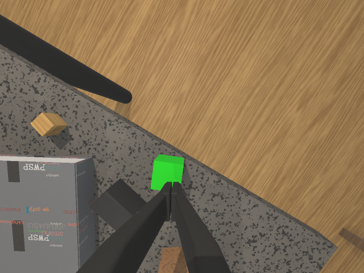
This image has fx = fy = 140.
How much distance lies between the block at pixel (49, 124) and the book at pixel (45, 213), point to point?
roughly 9.0 centimetres
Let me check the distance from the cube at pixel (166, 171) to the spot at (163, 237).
roughly 9.7 centimetres
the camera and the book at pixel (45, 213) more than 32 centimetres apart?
no
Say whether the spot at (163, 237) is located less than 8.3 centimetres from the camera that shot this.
no
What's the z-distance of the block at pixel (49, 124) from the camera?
roughly 14.4 centimetres
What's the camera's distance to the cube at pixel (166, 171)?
roughly 13.4 centimetres
